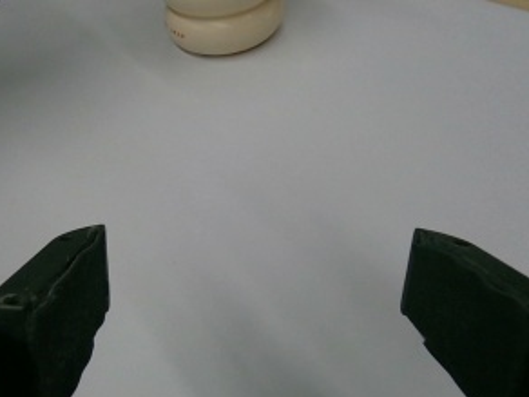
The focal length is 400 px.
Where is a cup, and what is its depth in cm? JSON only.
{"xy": [223, 22], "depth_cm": 30.1}
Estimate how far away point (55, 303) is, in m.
0.069
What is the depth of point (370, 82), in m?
0.283
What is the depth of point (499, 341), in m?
0.070
